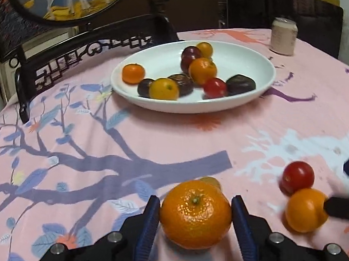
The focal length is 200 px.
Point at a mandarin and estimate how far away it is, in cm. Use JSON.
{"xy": [195, 214], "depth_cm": 10.7}
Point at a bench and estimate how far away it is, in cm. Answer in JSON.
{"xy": [162, 151], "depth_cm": 20.6}
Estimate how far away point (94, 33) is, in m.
0.331
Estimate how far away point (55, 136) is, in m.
0.230
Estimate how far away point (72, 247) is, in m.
0.130
